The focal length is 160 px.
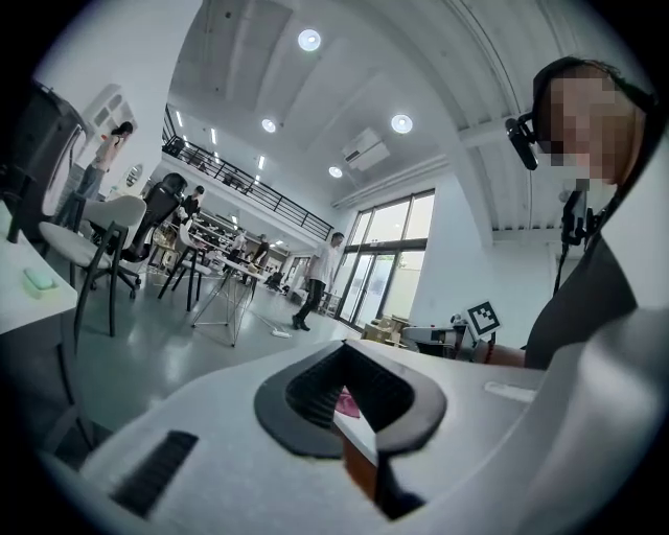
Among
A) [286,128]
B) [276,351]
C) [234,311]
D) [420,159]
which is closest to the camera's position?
[276,351]

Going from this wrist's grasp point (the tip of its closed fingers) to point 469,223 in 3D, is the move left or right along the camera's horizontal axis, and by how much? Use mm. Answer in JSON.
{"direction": "right", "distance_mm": 2524}

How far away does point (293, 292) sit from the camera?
5591 mm

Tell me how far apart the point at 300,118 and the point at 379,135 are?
2.906m

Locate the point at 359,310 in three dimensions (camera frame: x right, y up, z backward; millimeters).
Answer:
(495, -1362, -4312)

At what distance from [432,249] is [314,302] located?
8.501 ft

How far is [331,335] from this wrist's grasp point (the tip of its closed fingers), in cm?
297.8

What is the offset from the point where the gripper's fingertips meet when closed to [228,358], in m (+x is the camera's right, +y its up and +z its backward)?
(-0.851, -0.666, -0.806)

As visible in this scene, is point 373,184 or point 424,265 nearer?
point 424,265

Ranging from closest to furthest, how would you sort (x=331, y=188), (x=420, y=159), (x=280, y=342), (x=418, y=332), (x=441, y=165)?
(x=418, y=332), (x=280, y=342), (x=441, y=165), (x=420, y=159), (x=331, y=188)

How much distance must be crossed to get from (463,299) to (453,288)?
0.882 feet

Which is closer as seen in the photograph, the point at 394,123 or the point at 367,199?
the point at 394,123

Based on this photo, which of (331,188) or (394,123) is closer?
(394,123)

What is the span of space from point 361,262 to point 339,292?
48.91 inches

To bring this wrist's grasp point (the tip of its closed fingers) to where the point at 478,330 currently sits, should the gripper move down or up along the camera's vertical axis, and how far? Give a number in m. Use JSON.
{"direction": "down", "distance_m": 0.067}

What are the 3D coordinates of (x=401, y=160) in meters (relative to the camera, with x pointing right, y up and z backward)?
(2.038, 3.466, -4.585)

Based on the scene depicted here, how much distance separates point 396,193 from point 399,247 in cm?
203.0

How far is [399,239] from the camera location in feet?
13.920

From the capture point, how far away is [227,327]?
4.525ft

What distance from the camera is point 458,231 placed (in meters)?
2.702

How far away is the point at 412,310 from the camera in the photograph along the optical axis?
283.0 cm

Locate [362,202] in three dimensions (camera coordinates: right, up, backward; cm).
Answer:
(82.8, 243.3, -605.0)

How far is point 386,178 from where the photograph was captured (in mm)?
4627

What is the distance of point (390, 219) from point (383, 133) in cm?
280.2

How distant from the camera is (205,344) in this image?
3.004 ft

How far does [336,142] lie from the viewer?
494.0 centimetres

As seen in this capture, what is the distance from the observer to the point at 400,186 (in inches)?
180.74
